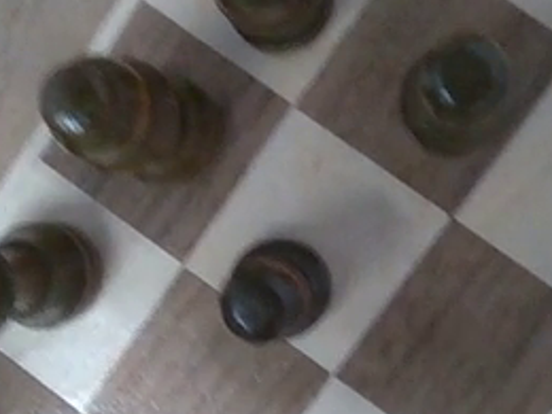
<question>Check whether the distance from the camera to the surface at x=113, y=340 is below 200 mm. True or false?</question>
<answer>true</answer>
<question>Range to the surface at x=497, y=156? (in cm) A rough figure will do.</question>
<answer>13 cm</answer>
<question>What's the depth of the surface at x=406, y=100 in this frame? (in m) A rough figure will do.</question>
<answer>0.12 m</answer>
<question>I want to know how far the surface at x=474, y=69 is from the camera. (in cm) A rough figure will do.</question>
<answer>10 cm</answer>
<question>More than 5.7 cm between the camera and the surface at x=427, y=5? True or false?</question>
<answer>true</answer>
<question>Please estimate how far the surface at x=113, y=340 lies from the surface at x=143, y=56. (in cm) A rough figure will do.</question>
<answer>5 cm</answer>
